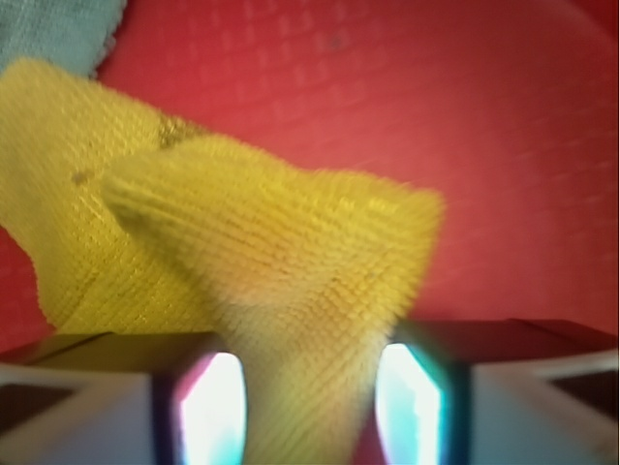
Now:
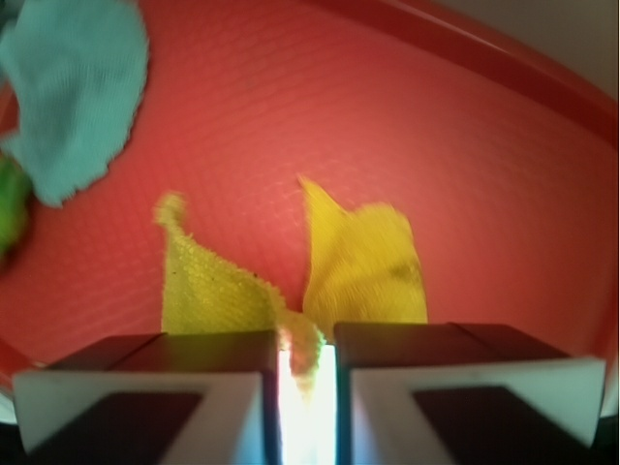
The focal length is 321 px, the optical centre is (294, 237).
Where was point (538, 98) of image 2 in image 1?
out of view
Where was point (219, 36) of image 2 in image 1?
out of view
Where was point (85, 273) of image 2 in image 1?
out of view
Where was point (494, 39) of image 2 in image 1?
out of view
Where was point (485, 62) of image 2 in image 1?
out of view
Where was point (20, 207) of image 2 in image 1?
out of view
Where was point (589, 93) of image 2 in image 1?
out of view
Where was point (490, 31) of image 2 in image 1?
out of view
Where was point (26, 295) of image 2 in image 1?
out of view
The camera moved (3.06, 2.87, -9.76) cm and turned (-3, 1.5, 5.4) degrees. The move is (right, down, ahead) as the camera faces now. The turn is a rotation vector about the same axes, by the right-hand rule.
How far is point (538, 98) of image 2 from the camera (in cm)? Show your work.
In image 1: out of view, so can't triangulate
Estimated depth ~ 17.9 cm
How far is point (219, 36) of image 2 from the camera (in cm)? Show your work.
In image 1: out of view, so can't triangulate
Estimated depth ~ 18.1 cm
